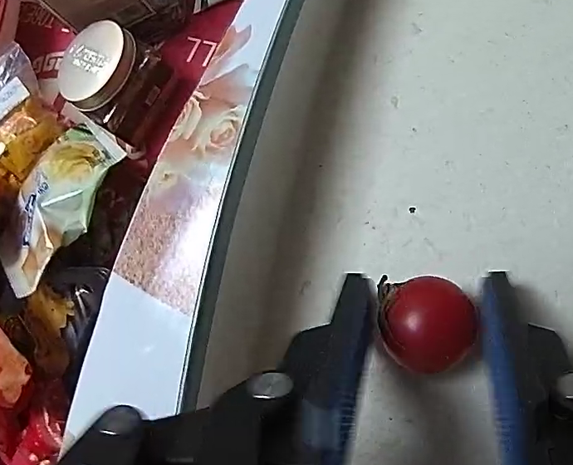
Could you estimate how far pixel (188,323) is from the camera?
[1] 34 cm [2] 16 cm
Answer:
2
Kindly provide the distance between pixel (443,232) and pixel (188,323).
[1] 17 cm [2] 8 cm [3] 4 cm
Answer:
2
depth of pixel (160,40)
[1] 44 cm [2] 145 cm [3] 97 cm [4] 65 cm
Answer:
1
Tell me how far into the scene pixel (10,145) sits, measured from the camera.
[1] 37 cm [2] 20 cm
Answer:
1
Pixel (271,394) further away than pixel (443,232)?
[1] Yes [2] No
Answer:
2
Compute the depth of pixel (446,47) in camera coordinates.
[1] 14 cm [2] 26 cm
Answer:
1
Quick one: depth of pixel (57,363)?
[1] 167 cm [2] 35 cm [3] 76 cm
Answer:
2
